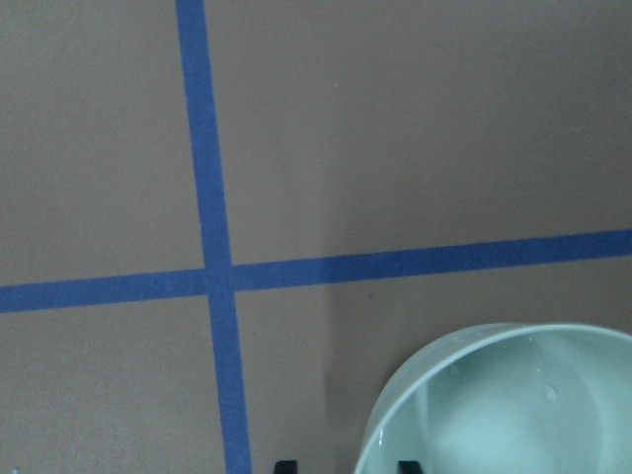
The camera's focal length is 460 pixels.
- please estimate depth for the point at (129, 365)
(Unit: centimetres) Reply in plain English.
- The distance between the lens and the point at (129, 365) is 17.5 centimetres.
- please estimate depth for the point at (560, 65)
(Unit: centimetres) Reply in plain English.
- The range from the camera to the point at (560, 65) is 16.7 centimetres.
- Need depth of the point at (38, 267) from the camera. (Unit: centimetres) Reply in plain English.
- From the viewpoint of this photo, the point at (38, 267) is 17.1 centimetres away.
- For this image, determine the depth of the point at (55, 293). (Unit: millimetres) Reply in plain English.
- The distance from the camera to the point at (55, 293) is 172 millimetres.
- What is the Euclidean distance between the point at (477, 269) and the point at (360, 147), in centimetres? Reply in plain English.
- The straight-line distance between the point at (477, 269) and the point at (360, 147) is 6.4 centimetres.
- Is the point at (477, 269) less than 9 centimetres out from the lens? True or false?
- False
